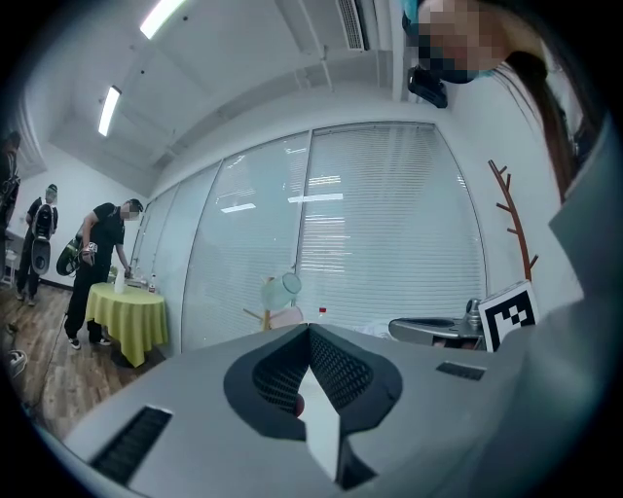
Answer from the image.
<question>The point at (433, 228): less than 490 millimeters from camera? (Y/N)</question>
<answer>N</answer>
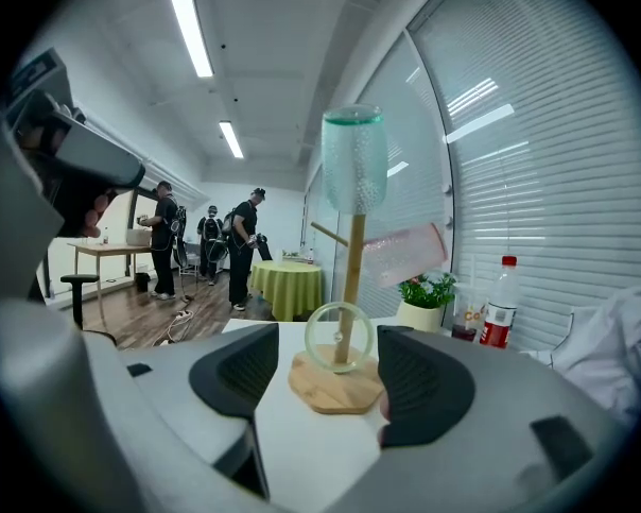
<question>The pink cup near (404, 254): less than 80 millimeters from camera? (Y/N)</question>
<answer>N</answer>
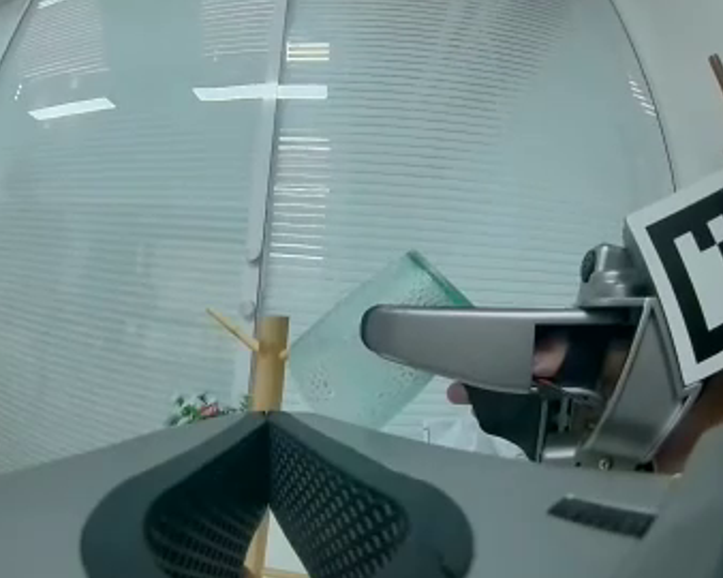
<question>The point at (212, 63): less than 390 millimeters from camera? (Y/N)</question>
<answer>N</answer>
